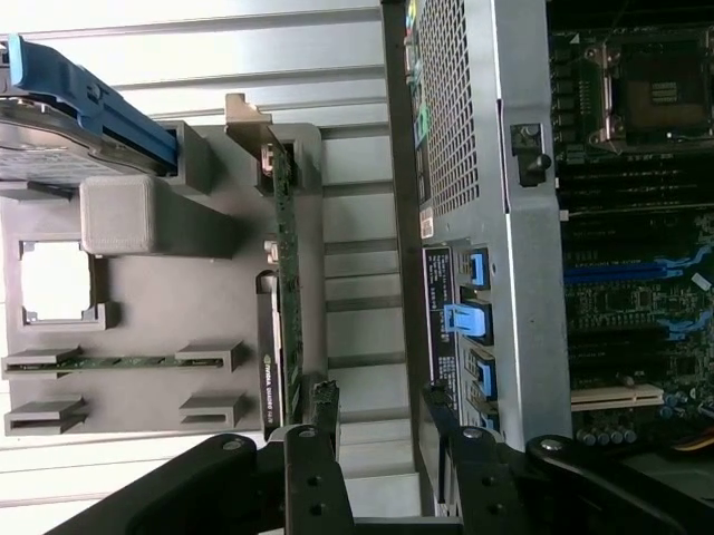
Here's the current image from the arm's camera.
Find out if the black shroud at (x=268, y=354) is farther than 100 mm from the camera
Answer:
yes
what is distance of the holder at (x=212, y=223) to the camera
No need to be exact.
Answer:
253 mm
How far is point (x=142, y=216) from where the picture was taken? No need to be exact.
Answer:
158 mm
